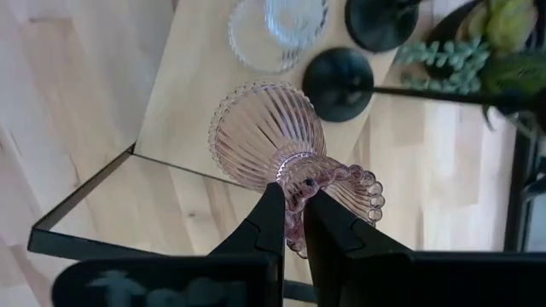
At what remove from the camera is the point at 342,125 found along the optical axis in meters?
0.274

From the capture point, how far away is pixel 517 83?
23.9 cm

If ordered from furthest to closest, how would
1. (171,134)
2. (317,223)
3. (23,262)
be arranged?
1. (23,262)
2. (171,134)
3. (317,223)

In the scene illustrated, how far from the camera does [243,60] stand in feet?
0.790

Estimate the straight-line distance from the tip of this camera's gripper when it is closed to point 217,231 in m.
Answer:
0.240

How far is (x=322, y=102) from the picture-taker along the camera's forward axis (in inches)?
9.82

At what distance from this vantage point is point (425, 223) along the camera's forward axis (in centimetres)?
38.4

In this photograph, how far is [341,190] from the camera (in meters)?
0.114

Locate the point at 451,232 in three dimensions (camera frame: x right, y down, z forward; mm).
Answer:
(261, 114, 398)

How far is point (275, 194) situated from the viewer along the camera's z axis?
94mm

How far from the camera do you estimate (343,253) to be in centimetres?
6.1

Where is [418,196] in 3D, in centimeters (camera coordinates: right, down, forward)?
(19.8, 5.7, 37.0)

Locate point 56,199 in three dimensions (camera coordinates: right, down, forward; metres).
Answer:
(-0.220, 0.047, 0.281)

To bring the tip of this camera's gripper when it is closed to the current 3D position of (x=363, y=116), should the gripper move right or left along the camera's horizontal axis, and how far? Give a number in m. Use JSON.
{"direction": "right", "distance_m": 0.081}

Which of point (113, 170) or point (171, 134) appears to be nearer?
point (171, 134)

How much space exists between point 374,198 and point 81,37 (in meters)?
0.283

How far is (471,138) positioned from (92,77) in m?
0.448

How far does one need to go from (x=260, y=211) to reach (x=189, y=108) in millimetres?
185

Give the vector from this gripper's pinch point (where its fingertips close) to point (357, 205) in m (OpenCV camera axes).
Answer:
(0.025, 0.003, 0.005)

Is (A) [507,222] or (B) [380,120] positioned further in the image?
(A) [507,222]

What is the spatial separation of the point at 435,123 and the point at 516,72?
0.368ft

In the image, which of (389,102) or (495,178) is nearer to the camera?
(389,102)

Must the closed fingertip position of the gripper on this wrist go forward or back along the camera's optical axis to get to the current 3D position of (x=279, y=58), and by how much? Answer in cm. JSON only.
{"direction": "forward", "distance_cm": 13.7}

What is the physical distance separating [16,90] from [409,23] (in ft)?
1.186

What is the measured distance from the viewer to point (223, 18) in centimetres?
22.9

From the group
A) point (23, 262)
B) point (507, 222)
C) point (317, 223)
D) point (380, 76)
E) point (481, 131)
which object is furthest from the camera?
point (507, 222)

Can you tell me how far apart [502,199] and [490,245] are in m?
0.076
